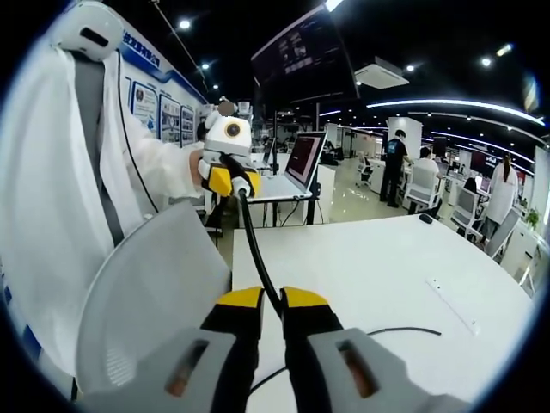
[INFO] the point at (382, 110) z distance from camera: 4.491m
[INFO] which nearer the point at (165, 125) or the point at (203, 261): the point at (203, 261)
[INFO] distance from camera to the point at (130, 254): 0.197m
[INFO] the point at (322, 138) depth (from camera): 0.611m
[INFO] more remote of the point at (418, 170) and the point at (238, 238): the point at (418, 170)
